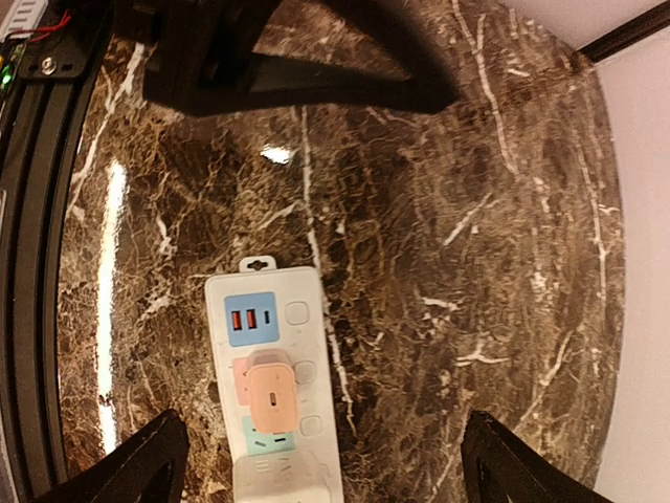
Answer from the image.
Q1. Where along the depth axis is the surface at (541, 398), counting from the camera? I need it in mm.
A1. 348

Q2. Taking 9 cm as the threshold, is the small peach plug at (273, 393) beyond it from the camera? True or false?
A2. True

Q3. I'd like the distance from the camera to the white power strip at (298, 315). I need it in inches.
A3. 9.4

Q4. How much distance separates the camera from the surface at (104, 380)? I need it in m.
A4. 0.221

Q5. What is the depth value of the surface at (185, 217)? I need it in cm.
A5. 25.0

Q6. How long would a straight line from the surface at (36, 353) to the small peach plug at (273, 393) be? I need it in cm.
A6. 19.2

